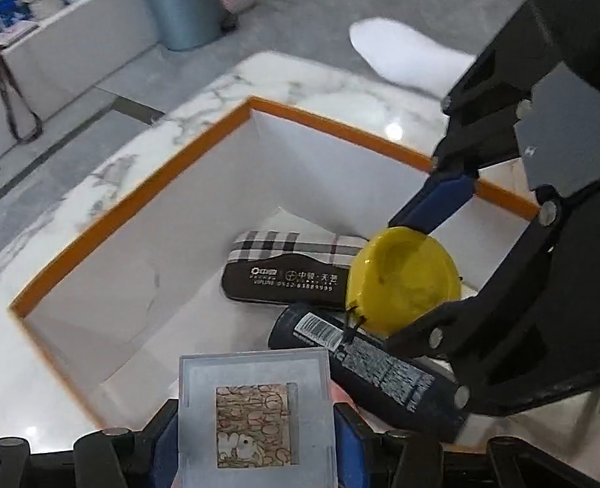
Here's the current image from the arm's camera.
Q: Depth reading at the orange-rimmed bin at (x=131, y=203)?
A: About 28.6 cm
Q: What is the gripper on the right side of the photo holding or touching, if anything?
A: A round yellow object
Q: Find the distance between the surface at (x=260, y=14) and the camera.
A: About 170.2 cm
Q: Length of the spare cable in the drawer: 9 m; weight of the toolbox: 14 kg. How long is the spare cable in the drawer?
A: The spare cable in the drawer is 9 m long.
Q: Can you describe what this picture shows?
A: Black robotic grippers reach over a white box with an orange rim on a marble-patterned surface, with a yellow round object, a black bottle-like item, a plaid-topped case and a clear square container in view.
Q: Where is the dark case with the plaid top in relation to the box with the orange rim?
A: The dark case with the plaid top is inside the orange-rimmed box.
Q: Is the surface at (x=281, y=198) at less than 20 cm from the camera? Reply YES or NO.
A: NO
